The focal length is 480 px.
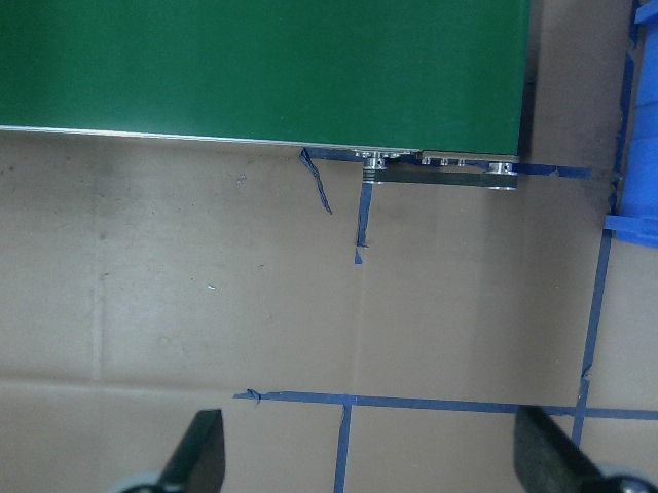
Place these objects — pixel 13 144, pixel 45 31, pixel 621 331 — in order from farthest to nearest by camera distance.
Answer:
pixel 621 331 > pixel 13 144 > pixel 45 31

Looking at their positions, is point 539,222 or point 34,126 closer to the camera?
point 34,126

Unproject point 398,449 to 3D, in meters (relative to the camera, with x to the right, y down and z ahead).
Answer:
(0.068, 0.206, 0.484)

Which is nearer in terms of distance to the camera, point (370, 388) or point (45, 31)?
point (45, 31)

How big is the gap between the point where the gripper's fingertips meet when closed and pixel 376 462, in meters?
0.365

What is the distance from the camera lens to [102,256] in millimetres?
454

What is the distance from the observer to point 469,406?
480 mm

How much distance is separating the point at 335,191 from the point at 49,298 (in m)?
0.292

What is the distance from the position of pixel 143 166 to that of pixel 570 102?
40.3 cm

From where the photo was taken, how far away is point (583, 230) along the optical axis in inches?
18.23

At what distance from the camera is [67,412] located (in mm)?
471

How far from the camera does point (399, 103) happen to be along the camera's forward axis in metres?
0.376

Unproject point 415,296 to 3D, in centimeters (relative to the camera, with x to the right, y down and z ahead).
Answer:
(8.3, 4.9, 46.6)

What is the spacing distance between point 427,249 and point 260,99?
20.8 cm

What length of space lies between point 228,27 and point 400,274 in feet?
0.861

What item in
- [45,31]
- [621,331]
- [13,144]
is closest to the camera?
[45,31]

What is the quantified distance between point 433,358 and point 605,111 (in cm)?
28.7

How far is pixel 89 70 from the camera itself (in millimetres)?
367

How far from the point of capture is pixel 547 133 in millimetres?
451

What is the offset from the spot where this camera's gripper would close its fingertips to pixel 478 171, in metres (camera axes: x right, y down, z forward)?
(0.108, -0.119, 0.228)

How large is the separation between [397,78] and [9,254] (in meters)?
0.390

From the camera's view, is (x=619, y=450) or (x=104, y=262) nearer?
(x=104, y=262)

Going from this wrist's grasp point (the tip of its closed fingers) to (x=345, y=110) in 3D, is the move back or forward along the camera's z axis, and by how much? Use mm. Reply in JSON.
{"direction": "forward", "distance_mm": 215}

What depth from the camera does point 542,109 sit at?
44.8 cm

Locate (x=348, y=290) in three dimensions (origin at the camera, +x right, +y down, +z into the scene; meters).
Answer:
(0.016, 0.042, 0.464)

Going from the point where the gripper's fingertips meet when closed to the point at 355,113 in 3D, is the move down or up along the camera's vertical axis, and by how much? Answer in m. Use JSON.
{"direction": "up", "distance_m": 0.162}

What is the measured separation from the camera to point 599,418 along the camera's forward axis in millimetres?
487
